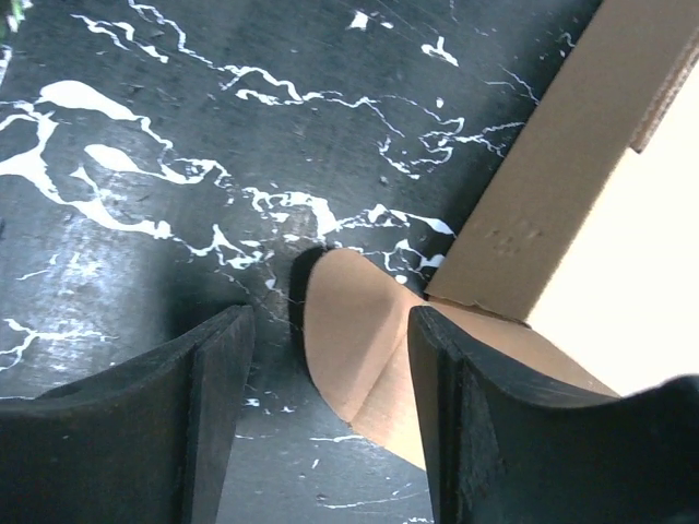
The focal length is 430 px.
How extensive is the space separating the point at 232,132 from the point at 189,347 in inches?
3.19

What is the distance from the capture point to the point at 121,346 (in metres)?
0.14

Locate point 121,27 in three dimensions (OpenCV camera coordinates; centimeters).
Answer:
(-7.3, -7.6, 13.5)

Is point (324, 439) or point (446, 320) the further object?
point (324, 439)

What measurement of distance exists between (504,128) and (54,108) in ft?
0.54

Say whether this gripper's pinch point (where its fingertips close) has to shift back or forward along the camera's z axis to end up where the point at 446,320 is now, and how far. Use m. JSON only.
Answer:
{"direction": "back", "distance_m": 0.025}

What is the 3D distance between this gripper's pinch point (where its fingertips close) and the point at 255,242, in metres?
0.04

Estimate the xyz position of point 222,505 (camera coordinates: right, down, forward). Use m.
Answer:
(-0.047, 0.089, 0.158)

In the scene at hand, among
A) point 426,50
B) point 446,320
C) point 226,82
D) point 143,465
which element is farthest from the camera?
point 426,50

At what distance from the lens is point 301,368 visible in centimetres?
16.3

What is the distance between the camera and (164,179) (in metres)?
0.14

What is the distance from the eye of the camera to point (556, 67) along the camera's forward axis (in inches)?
7.33

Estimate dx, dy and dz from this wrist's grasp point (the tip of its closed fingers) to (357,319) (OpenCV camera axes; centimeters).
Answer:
(1.1, 0.3, 1.3)

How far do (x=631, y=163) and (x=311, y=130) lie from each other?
0.337ft

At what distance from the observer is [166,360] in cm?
9.1

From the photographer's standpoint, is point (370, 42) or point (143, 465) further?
point (370, 42)

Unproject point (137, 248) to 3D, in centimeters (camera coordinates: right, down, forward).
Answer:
(-7.1, -0.6, 14.2)

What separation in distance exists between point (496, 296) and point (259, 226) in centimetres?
8.4

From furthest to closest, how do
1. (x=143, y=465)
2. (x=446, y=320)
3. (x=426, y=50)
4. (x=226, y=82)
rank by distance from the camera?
(x=426, y=50) → (x=226, y=82) → (x=446, y=320) → (x=143, y=465)

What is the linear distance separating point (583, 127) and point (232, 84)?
12.1 cm

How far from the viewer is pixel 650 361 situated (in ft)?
0.43

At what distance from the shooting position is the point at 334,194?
0.528 feet

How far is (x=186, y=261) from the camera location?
14.7cm

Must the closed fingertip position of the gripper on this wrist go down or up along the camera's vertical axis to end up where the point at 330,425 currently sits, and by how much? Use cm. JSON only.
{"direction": "down", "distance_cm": 4.6}

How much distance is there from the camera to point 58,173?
0.13m

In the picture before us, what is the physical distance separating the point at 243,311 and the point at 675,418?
12.5 cm
